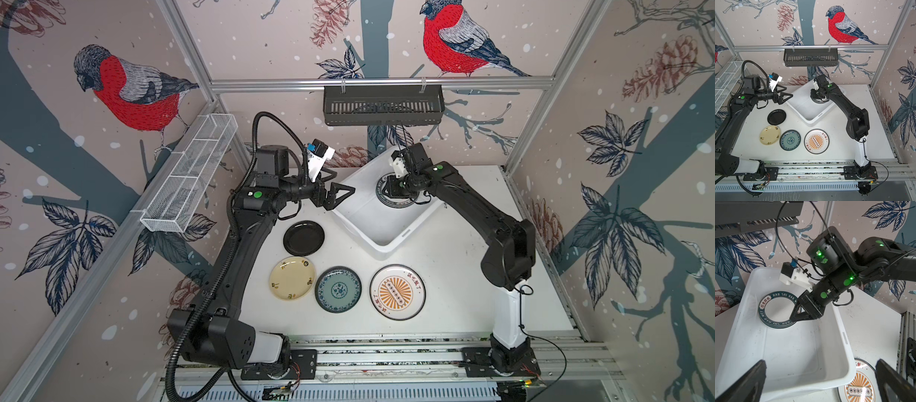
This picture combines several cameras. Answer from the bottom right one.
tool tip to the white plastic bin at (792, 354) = 36.8 centimetres.
